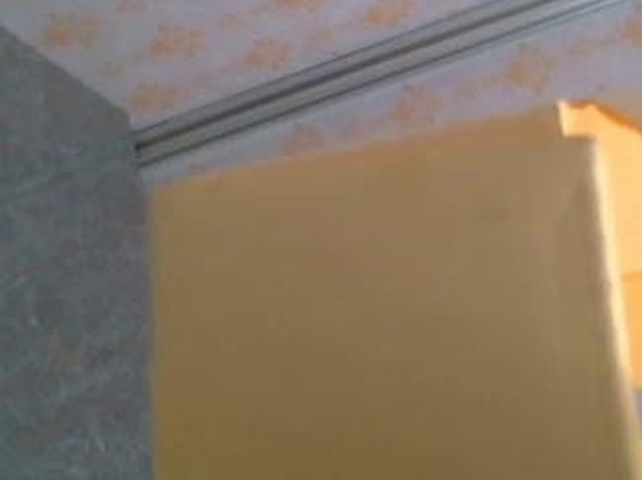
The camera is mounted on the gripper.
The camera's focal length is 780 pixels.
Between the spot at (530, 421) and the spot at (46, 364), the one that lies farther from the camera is the spot at (46, 364).
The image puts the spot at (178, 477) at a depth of 6.8 centimetres.
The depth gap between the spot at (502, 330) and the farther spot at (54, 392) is 48.1 centimetres.
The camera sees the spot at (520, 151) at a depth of 6.3 centimetres.
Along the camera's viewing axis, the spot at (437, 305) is 6.2 centimetres out.
